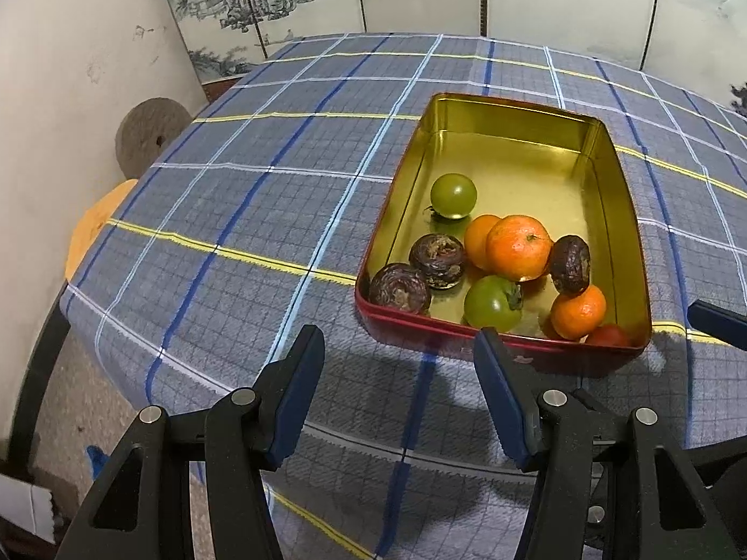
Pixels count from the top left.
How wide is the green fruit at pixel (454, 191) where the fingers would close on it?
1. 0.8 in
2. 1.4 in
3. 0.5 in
2.
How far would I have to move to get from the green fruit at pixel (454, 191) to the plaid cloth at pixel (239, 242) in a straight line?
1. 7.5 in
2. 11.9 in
1.
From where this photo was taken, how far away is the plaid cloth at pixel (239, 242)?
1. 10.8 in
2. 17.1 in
1.
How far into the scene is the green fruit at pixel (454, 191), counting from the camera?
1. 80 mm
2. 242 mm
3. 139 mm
2.
